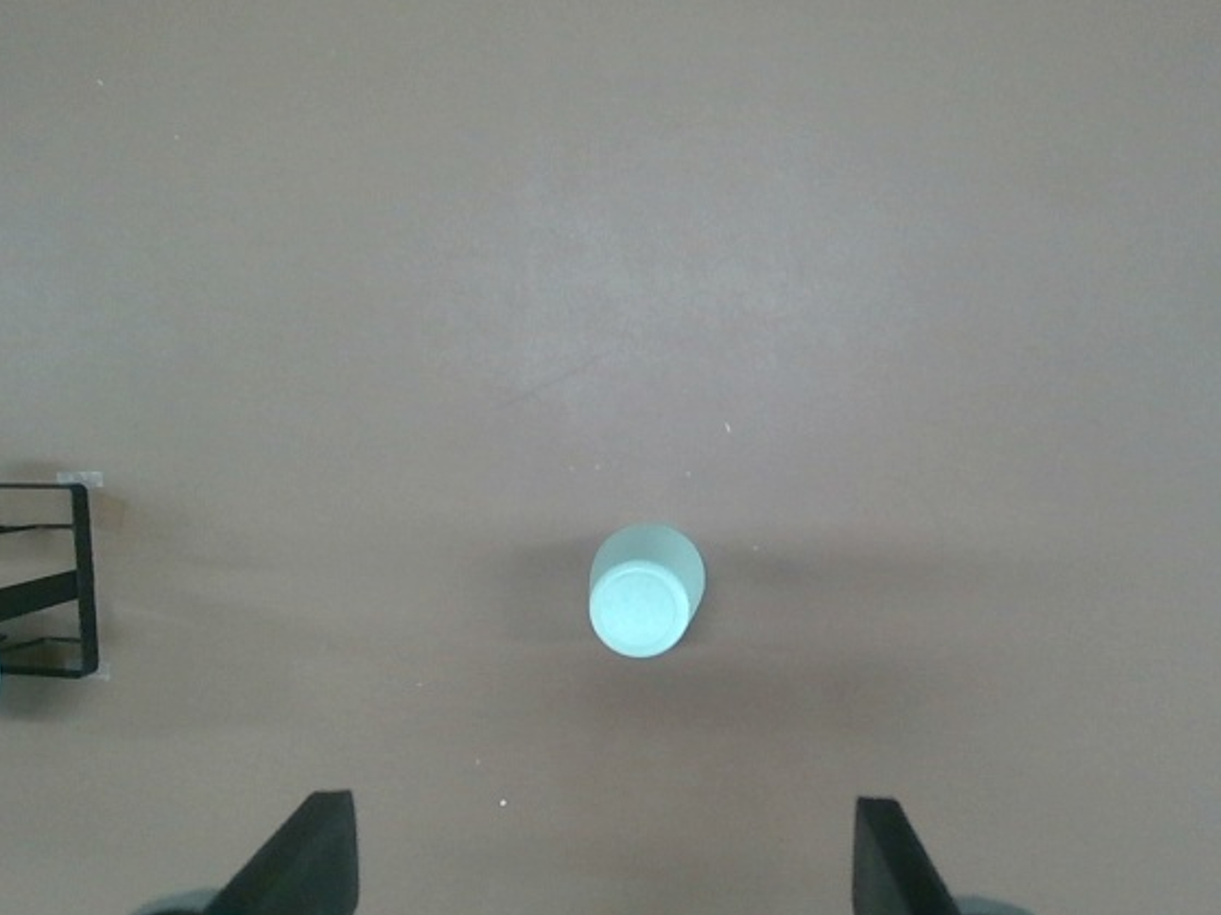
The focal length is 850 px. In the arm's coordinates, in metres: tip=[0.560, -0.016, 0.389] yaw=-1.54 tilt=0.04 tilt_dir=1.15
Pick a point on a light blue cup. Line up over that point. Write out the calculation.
Light blue cup: at (647, 571)
Spot straight below the gripper: (667, 556)
Gap right in the image ≈ -0.011 m
Gap up in the image ≈ -0.005 m
Image right, in the arm's axes = (cos(yaw), sin(yaw)) = (cos(-1.54), sin(-1.54)) = (0.031, -1.000)
Image up, in the arm's axes = (-sin(yaw), cos(yaw)) = (1.000, 0.031)
Move = gap right × image right + gap up × image up = -0.011 × (0.031, -1.000) + (-0.005) × (1.000, 0.031) = (-0.005, 0.011) m
Target = tip + move = (0.560, -0.016) + (-0.005, 0.011) = (0.555, -0.005) m
Length of the move = √((-0.005)² + 0.011²) = 0.012 m
Lined up already (within 0.02 m)? 0.012 < 0.02, so yes
